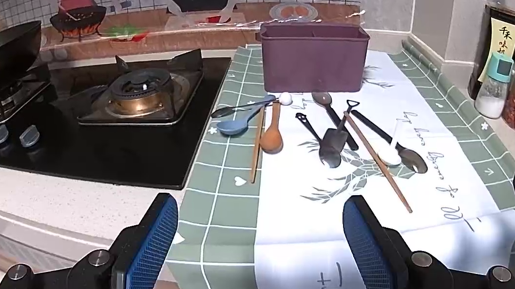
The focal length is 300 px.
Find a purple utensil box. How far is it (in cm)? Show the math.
Location: (305, 56)
Opposite edges: (262, 58), (365, 56)
Size in the image = √((365 − 262)² + (58 − 56)²) = 103 px
Actual size ≈ 18.2 cm
Depth = focal length × actual size / size in the image = 300 × 18.2 / 103 = 53.0 cm
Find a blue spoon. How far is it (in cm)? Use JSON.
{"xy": [232, 126], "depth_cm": 43.4}
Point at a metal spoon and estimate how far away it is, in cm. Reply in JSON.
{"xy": [321, 98], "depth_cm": 51.3}
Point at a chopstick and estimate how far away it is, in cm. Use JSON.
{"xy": [383, 168], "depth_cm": 35.1}
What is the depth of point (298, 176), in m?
0.357
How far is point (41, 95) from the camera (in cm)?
58.0
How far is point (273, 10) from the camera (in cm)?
70.7
